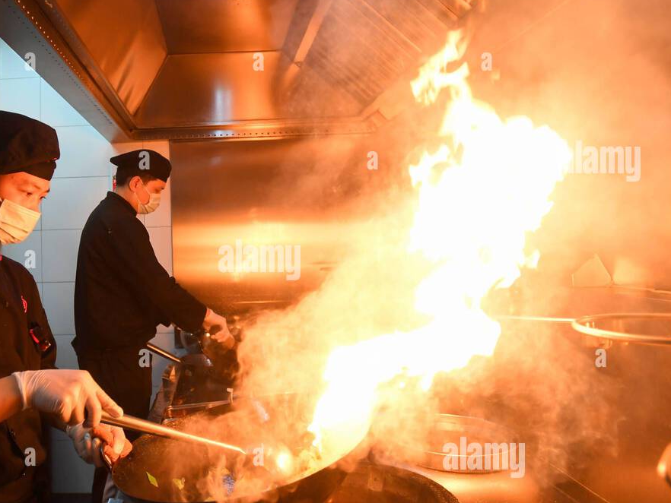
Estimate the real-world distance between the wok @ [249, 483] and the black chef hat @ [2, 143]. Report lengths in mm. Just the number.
766
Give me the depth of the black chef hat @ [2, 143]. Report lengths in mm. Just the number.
1037
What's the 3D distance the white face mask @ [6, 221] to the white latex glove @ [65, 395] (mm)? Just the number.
376
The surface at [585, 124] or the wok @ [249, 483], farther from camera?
surface at [585, 124]
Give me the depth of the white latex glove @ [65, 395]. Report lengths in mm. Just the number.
956
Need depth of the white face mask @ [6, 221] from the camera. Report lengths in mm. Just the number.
1084
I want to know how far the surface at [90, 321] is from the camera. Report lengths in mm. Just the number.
1820
